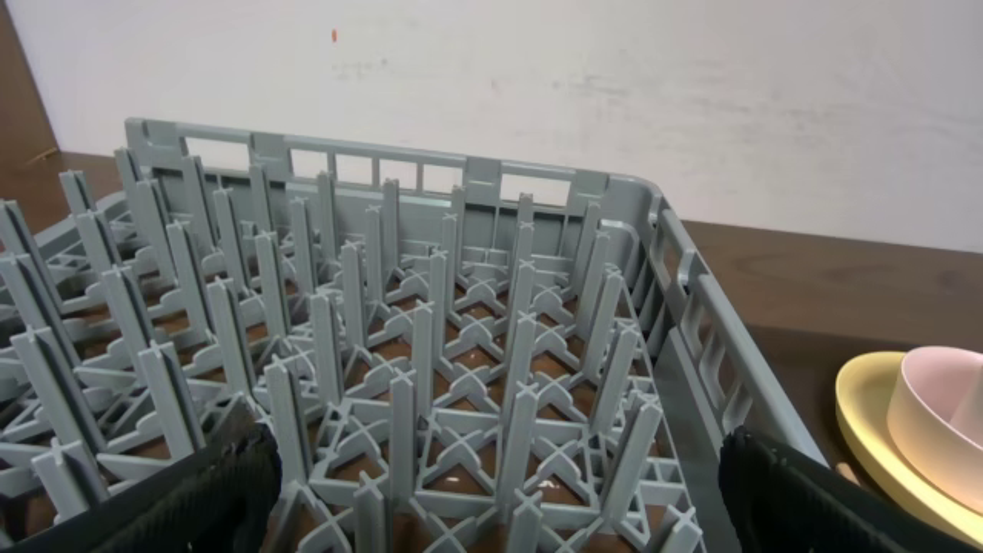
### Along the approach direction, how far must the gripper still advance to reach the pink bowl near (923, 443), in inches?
6.1 inches

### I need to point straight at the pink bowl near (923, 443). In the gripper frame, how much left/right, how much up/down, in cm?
26.1 centimeters right, 15.0 centimeters down

